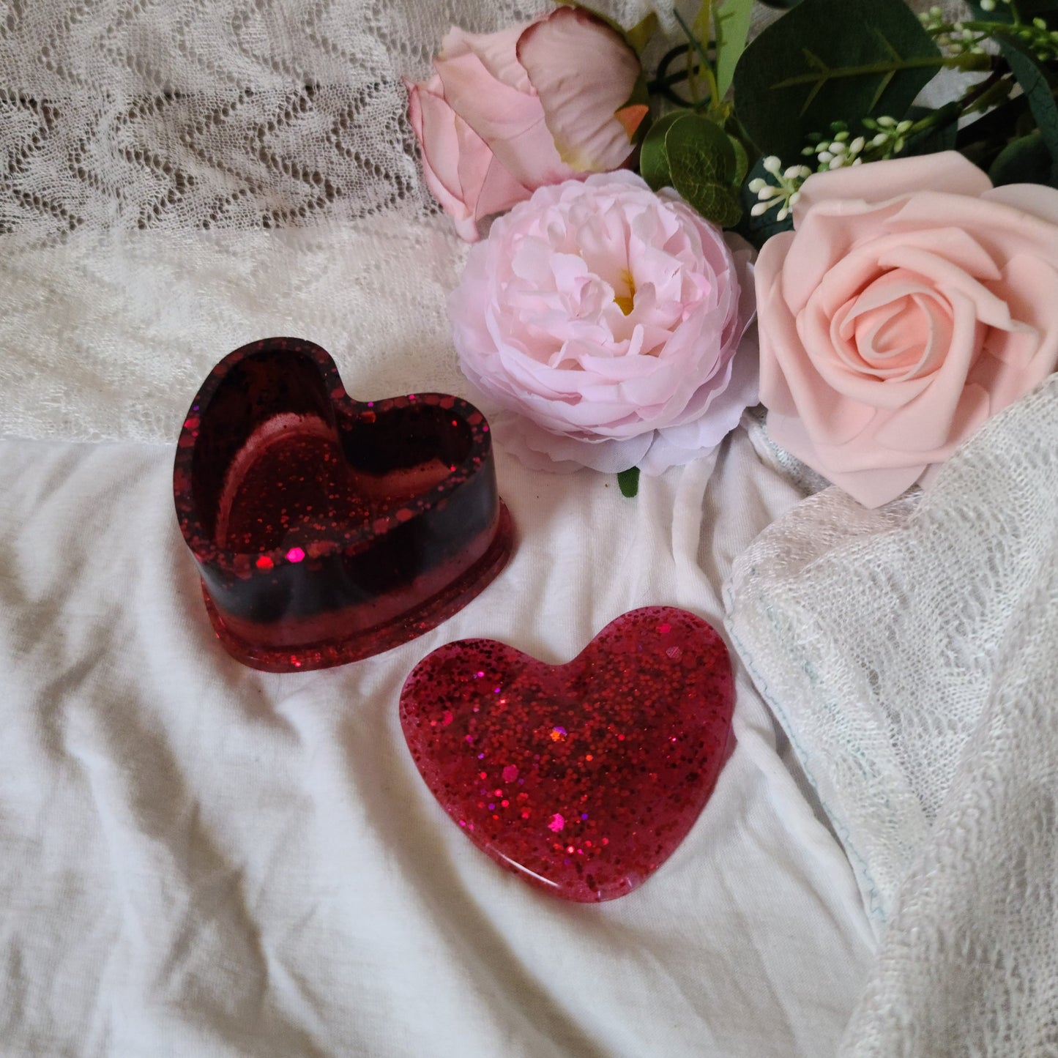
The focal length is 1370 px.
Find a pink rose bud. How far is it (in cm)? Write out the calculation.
Position in the image: (522, 111)
Edge pixels: (425, 168), (632, 50)
Apparent span = √((632 - 425)² + (168 - 50)²) = 238 px
Real span ≈ 6.9 cm
Depth = focal length × real span / apparent span = 1370 × 6.9 / 238 = 39.7 cm
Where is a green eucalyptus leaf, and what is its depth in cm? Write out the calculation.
Position in the image: (703, 168)
Edge pixels: (682, 116), (728, 226)
Apparent span = √((728 - 682)² + (226 - 116)²) = 119 px
Real span ≈ 3.3 cm
Depth = focal length × real span / apparent span = 1370 × 3.3 / 119 = 38.0 cm
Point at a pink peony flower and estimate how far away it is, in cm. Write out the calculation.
Position in the image: (608, 326)
Edge pixels: (489, 237), (734, 423)
Apparent span = √((734 - 489)² + (423 - 237)²) = 308 px
Real span ≈ 8.4 cm
Depth = focal length × real span / apparent span = 1370 × 8.4 / 308 = 37.4 cm
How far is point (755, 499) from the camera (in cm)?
39.9
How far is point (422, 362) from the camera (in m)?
0.436
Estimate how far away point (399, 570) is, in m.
0.358
